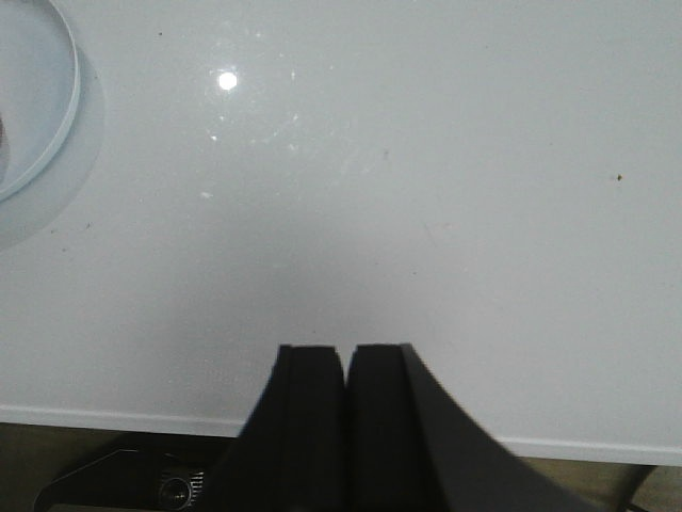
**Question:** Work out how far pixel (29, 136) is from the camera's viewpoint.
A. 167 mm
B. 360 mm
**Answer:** B

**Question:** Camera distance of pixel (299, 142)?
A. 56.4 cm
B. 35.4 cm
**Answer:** B

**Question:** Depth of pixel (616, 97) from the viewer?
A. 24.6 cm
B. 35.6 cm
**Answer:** B

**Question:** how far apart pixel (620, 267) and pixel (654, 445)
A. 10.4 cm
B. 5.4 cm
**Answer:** A

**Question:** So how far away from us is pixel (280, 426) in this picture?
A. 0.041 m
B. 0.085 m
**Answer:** B

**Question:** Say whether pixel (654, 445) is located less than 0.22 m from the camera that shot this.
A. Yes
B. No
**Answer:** B

